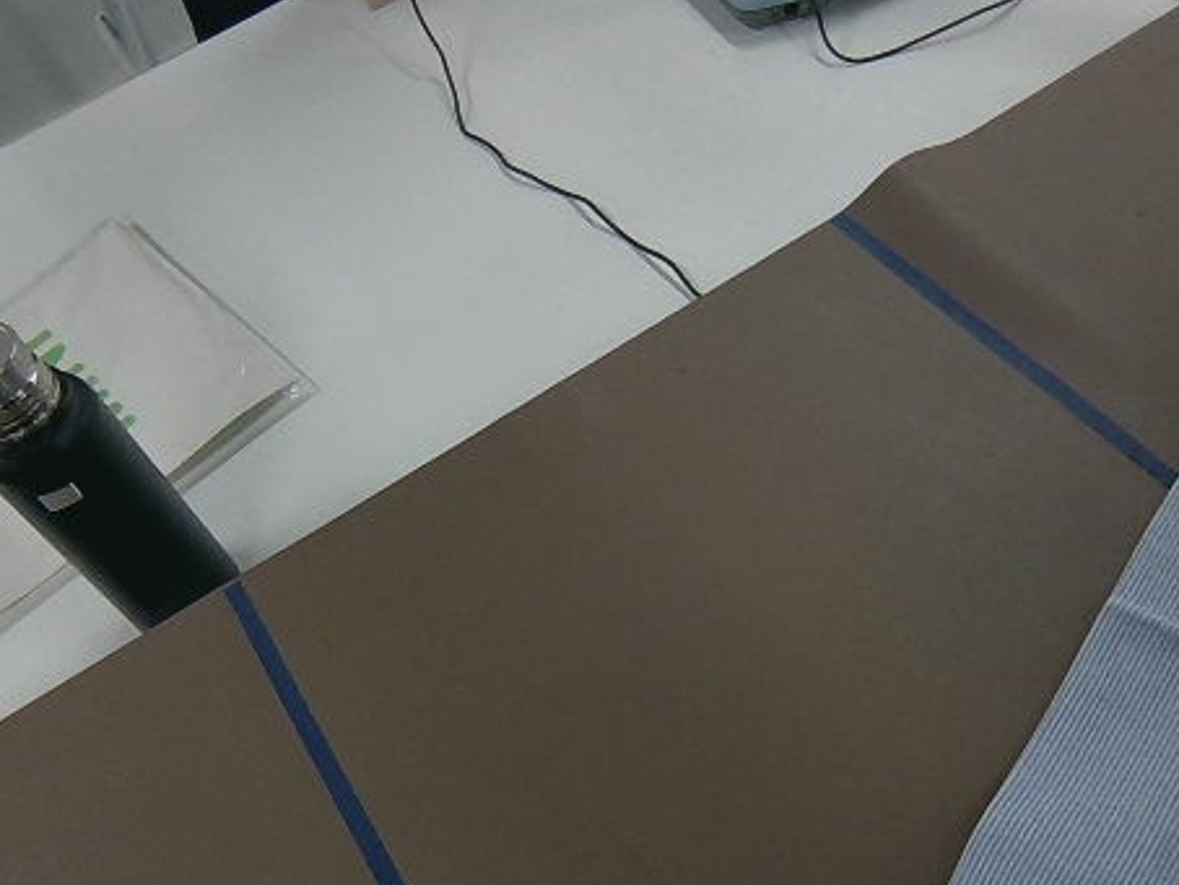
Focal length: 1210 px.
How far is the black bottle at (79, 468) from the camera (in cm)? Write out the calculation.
Physical size: about 6.6 cm
Opposite edges: (29, 519), (121, 427)
Apparent size = sqrt((121 - 29)^2 + (519 - 427)^2) = 130 px
Depth = focal length * physical size / apparent size = 1210 * 6.6 / 130 = 61.4 cm
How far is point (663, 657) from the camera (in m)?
0.568
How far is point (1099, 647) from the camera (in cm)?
53.0
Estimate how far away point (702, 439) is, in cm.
63.2
